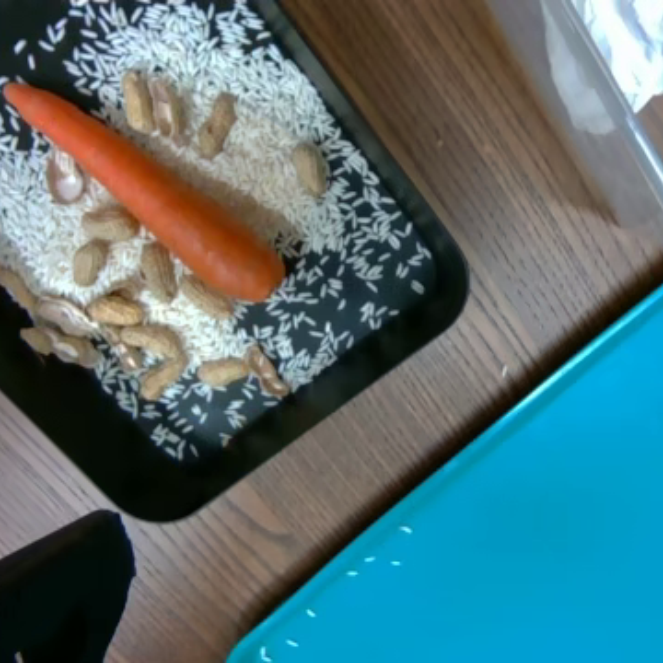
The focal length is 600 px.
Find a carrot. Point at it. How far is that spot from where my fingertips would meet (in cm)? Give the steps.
Where the fingertips would meet: pixel (410, 545), depth ~ 9.5 cm
Carrot: pixel (207, 238), depth ~ 24.7 cm
Ahead = object depth - fingertip depth = 24.7 - 9.5 = 15.2 cm
Right of the fingertips ~ -8.5 cm
Down from the fingertips ~ -7.3 cm
Total distance = sqrt(ahead**2 + right**2 + down**2) = sqrt(15.2**2 + (-8.5)**2 + (-7.3)**2) = 18.9 cm
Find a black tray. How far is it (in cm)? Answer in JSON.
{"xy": [159, 487], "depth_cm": 28.4}
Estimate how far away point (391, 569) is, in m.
0.320
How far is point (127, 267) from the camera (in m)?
0.265
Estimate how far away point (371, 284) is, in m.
0.281
